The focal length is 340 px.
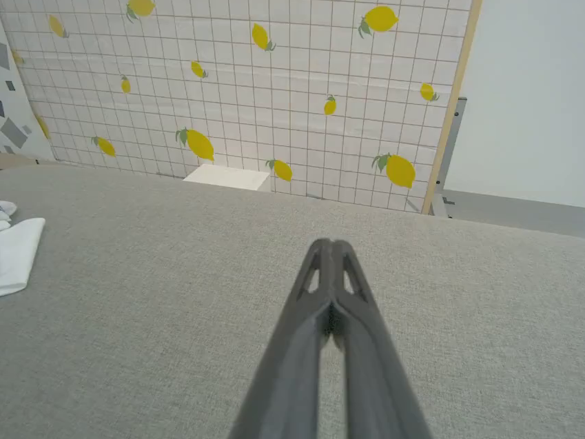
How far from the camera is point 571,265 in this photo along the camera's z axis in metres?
0.348

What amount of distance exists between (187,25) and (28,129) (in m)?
0.750

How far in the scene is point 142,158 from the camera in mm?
1153

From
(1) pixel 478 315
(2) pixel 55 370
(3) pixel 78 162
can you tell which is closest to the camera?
(2) pixel 55 370

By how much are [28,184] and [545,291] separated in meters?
0.667

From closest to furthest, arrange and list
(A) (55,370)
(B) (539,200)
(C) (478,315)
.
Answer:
(A) (55,370) < (C) (478,315) < (B) (539,200)

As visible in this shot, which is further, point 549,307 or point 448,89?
point 448,89

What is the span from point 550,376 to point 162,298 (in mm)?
315

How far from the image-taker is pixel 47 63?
105.0cm

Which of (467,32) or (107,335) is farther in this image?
(467,32)

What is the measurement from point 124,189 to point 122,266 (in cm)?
18.9

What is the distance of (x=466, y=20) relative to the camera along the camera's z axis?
0.698m

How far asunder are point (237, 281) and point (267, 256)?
0.146 ft

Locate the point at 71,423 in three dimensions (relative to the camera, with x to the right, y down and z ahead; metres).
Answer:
(-0.139, 0.129, 0.220)

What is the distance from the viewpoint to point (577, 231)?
104.0cm

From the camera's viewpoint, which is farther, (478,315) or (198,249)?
(198,249)

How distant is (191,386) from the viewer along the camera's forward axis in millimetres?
238

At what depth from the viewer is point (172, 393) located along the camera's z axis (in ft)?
0.767

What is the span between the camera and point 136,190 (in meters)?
0.487

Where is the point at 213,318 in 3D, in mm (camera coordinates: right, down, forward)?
(-64, 81, 284)

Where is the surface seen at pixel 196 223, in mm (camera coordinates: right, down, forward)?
(-110, 5, 406)

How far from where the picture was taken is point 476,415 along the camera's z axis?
0.703 ft

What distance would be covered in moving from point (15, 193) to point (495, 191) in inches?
46.97
